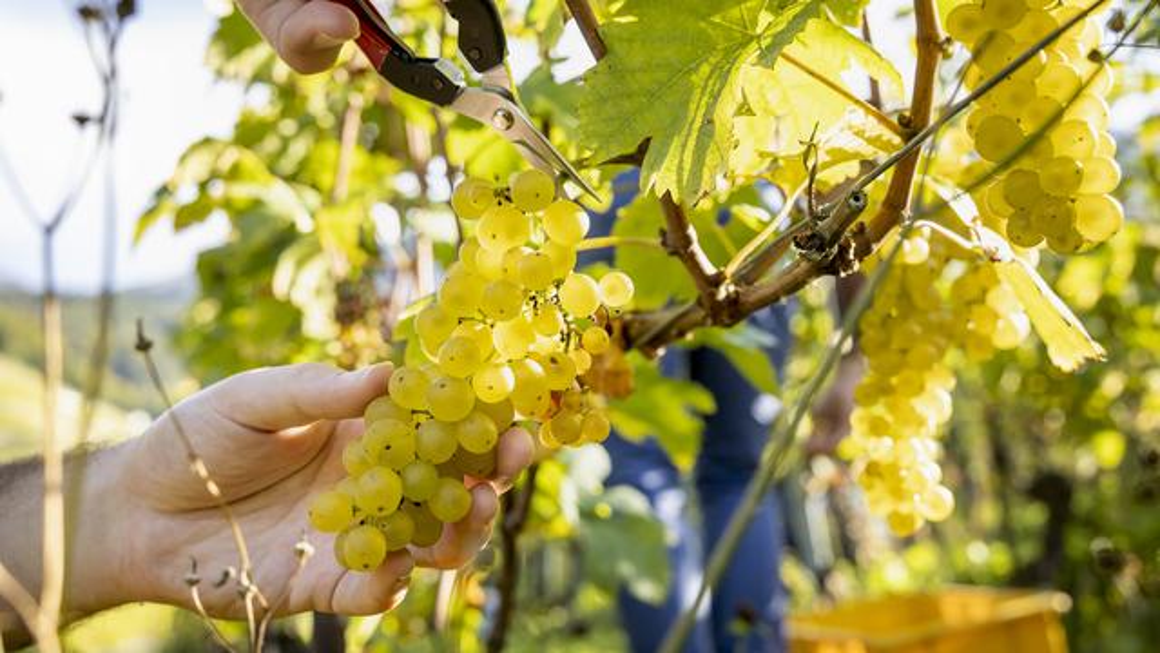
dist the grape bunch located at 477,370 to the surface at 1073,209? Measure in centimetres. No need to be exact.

Just about 24 cm.

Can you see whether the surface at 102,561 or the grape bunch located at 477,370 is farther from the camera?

It would be the surface at 102,561.

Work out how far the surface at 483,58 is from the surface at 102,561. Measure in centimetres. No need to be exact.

Best guess: 32 cm.

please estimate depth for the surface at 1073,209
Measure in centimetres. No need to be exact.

The surface at 1073,209 sits about 67 cm away.

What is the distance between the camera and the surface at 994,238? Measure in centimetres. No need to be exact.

I'd say 72 cm.

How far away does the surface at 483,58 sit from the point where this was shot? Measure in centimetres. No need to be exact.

Its depth is about 67 cm.

